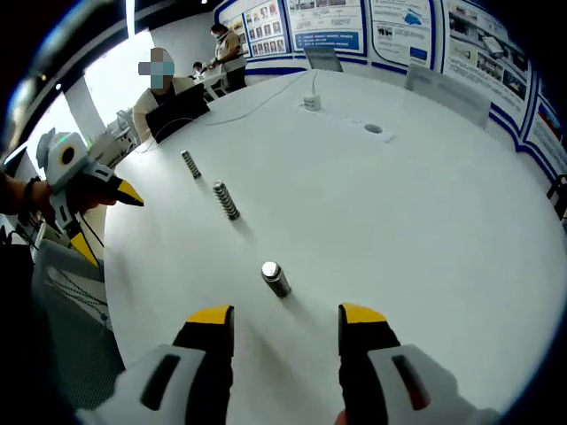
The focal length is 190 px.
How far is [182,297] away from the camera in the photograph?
177mm

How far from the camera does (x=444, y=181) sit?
0.741 ft

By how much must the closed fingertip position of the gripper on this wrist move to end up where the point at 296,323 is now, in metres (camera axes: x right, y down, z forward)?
(0.004, 0.034, 0.026)

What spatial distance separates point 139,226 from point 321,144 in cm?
36.1

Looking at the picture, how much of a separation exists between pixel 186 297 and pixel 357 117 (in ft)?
1.554

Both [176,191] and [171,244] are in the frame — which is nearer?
[171,244]

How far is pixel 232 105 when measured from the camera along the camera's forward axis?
54.0cm

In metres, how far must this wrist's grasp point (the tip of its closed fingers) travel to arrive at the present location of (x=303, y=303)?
0.043

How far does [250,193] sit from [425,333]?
0.912ft

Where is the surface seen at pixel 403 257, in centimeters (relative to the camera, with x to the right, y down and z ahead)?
(12.7, 4.1, 17.2)

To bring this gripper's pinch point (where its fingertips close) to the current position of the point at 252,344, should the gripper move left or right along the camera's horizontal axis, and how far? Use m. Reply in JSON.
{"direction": "left", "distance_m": 0.037}

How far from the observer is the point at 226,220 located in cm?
23.5

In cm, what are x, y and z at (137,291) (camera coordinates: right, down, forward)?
(-20.9, 10.1, 18.3)

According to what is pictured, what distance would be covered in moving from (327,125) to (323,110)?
3.73 inches

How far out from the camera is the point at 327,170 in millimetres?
267

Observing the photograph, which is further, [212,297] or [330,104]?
[330,104]

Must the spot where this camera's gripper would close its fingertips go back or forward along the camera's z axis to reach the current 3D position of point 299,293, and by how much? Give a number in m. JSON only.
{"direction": "forward", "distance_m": 0.044}

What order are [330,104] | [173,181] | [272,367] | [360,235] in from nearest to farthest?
[272,367]
[360,235]
[173,181]
[330,104]

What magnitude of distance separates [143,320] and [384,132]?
525mm

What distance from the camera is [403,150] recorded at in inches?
11.03

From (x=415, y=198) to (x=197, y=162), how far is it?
397 mm

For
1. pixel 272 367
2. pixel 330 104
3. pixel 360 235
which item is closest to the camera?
pixel 272 367

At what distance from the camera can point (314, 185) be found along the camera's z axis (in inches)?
9.88

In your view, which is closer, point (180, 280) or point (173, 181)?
point (180, 280)

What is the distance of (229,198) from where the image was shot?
8.25 inches

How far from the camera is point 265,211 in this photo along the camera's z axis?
236mm

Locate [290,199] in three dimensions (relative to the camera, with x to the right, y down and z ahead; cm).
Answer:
(0.4, -2.5, 24.1)
